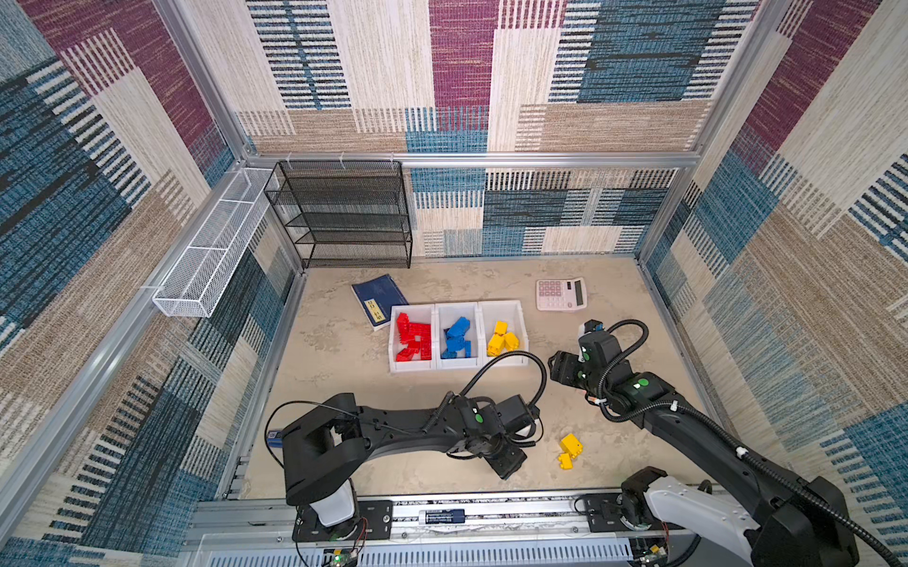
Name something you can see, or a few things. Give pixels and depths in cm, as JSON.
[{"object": "yellow lego large brick", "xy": [573, 447], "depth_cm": 81.5}, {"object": "black wire shelf rack", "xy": [337, 213], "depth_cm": 111.4}, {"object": "white wire mesh basket", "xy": [192, 288], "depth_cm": 71.0}]
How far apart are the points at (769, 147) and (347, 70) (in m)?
0.92
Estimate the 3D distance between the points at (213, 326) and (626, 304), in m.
1.13
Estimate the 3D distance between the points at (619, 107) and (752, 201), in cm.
37.3
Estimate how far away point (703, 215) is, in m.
0.96
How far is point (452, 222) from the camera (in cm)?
115.4
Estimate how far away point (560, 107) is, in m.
0.88
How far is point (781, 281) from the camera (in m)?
0.73
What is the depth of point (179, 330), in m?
0.73
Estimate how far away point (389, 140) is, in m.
0.93
